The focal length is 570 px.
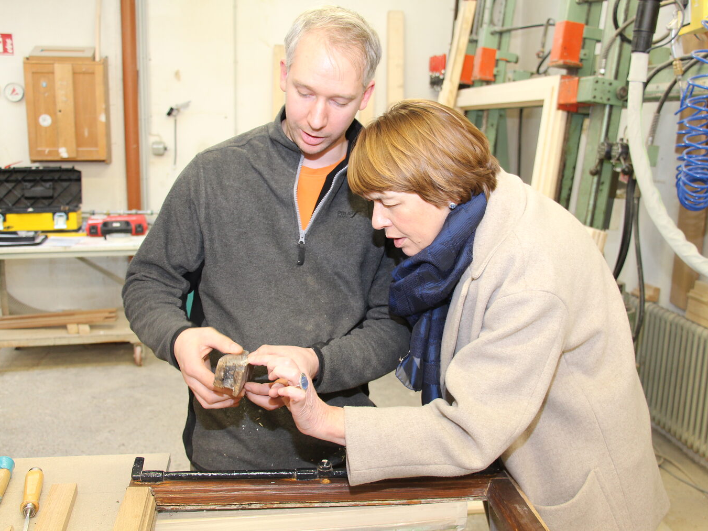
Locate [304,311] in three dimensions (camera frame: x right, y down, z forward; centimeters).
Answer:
(-11, 10, 122)

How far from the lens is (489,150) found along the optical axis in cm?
103

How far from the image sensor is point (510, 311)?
2.89 feet

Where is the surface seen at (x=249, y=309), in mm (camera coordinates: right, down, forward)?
(-220, 93, 1206)

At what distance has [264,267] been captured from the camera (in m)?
1.20

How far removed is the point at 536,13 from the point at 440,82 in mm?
839

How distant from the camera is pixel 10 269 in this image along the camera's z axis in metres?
4.00

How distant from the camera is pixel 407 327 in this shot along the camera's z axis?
1.34 metres

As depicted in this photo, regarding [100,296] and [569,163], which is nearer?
[569,163]

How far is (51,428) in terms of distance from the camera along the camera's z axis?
2894 mm

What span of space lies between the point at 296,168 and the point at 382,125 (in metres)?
0.26

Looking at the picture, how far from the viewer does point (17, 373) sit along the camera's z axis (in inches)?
137

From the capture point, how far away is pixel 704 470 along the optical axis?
266cm

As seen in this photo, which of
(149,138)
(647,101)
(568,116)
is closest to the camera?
(647,101)

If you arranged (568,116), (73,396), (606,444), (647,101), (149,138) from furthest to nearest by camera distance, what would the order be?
1. (149,138)
2. (73,396)
3. (568,116)
4. (647,101)
5. (606,444)

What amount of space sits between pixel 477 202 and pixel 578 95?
1.67m

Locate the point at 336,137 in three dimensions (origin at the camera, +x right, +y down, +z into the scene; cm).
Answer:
(-4, -27, 121)

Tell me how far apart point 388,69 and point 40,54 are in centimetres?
225

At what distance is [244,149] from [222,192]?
0.36 feet

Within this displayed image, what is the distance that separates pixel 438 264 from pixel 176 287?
590 millimetres

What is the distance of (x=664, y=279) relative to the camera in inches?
114

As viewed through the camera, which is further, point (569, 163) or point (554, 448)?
point (569, 163)

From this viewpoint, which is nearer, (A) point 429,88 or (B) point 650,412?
(B) point 650,412
